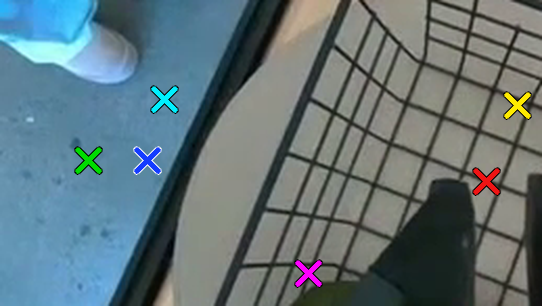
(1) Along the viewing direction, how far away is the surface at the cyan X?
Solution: roughly 1.27 metres
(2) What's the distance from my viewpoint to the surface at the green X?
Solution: roughly 1.29 metres
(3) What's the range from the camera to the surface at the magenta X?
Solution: roughly 0.44 metres
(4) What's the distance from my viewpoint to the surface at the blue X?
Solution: roughly 1.27 metres
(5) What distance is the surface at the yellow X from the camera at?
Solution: roughly 0.42 metres
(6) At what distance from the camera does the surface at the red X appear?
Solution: roughly 0.42 metres
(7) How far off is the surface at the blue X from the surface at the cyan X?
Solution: roughly 0.11 metres
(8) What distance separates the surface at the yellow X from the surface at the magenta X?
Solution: roughly 0.17 metres
